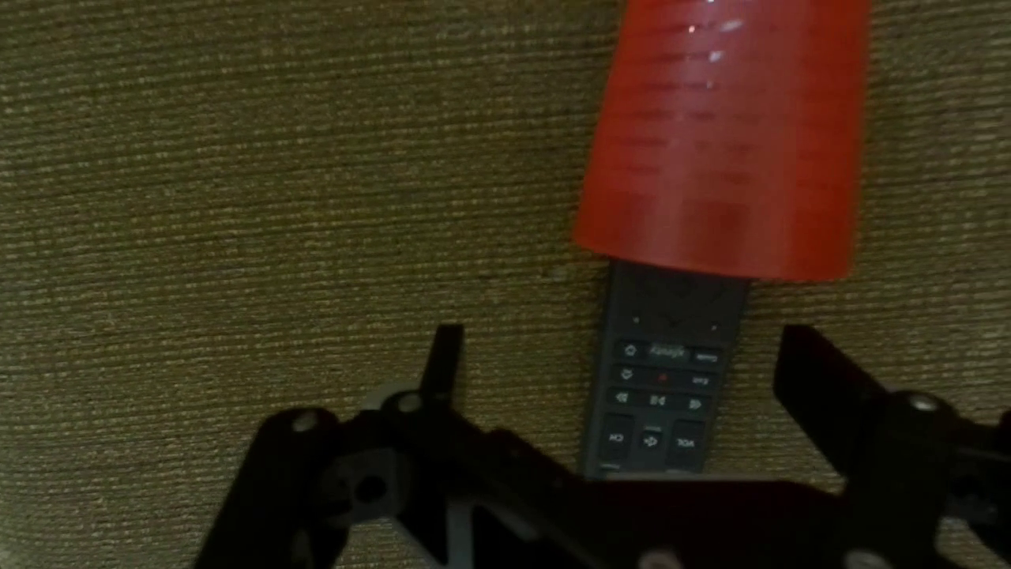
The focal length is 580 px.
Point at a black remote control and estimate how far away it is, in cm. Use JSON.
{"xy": [672, 310], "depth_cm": 19.1}
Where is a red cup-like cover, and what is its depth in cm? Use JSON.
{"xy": [721, 184], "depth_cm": 13.7}
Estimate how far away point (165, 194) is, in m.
0.205
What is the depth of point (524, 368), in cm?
21.7
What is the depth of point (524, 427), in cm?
22.4
